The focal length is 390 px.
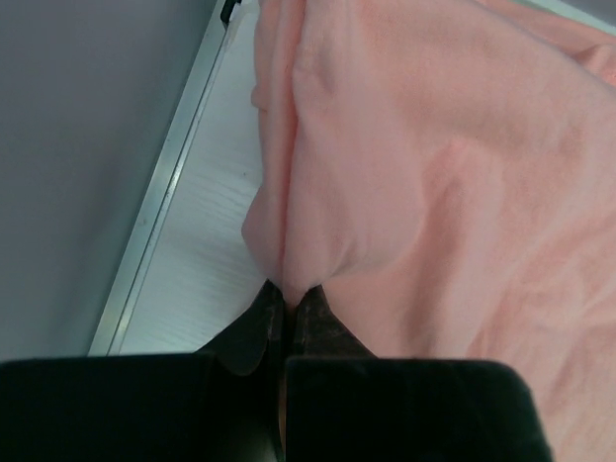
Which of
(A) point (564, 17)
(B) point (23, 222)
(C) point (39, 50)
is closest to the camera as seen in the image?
(C) point (39, 50)

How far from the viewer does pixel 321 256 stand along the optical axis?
132 millimetres

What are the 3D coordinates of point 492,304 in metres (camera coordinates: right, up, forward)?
(0.088, -0.035, 0.181)

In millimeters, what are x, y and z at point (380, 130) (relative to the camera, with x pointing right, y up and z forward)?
(28, 39, 151)

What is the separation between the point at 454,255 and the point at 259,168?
0.099m

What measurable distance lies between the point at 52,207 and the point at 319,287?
0.388ft

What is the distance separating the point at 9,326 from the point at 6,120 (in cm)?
9.0

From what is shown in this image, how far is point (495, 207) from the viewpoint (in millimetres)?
172

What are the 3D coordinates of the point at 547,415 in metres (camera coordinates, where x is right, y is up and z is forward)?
(0.127, -0.098, 0.200)

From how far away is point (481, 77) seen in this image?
15.8 centimetres

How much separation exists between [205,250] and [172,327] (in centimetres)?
4.3

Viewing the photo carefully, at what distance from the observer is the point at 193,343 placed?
0.197 metres

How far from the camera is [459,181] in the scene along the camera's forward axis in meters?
0.168

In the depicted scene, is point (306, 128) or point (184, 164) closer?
point (306, 128)

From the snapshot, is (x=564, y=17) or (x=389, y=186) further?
(x=564, y=17)

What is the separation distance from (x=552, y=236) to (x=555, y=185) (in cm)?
2.5

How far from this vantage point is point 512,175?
172 mm

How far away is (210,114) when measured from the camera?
0.187 m

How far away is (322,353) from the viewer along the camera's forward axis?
0.076 metres

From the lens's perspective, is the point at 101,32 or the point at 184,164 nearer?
the point at 101,32

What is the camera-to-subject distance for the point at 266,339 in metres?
0.084

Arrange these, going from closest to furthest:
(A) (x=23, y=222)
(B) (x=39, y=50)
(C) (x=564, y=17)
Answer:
(B) (x=39, y=50) < (A) (x=23, y=222) < (C) (x=564, y=17)

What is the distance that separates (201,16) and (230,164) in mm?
72
